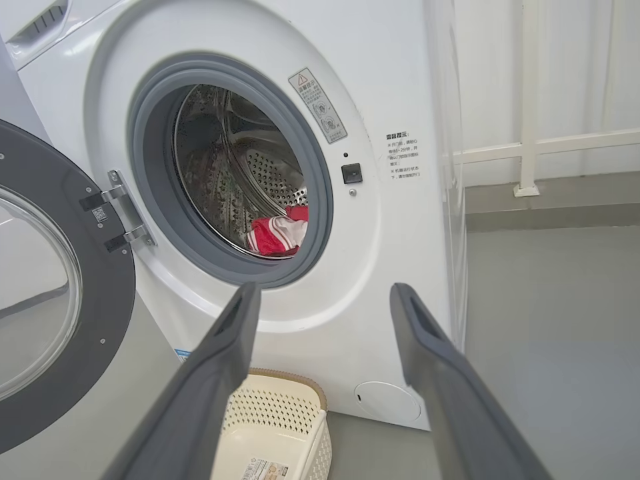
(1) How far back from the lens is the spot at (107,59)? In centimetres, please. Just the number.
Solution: 39.0
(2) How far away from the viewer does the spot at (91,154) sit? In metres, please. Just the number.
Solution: 0.470
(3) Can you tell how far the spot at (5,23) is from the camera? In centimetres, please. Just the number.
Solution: 40.7
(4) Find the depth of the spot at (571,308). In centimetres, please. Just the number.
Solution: 64.9
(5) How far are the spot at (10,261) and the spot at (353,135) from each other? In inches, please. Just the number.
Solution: 17.3
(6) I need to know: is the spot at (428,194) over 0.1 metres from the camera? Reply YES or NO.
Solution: YES.
